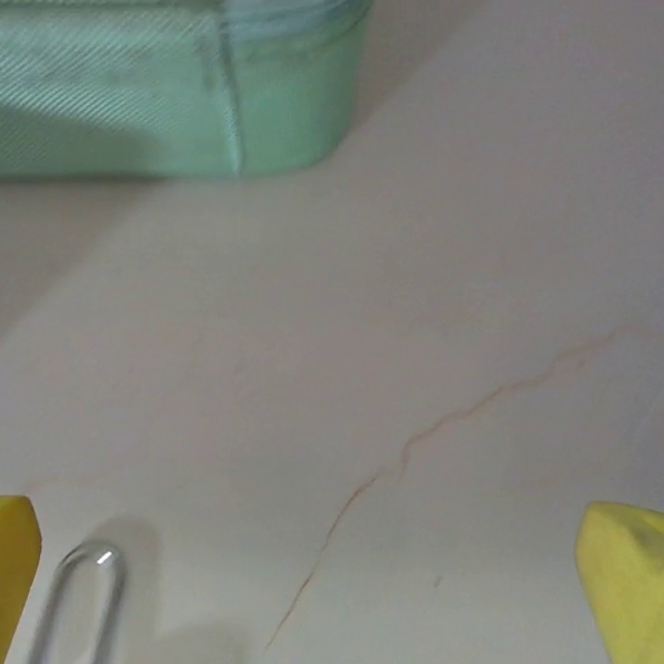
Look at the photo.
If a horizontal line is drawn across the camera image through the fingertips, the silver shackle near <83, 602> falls below it.
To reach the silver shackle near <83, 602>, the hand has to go left.
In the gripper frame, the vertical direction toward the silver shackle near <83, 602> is down.
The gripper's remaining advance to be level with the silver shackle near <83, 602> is 2.2 inches.
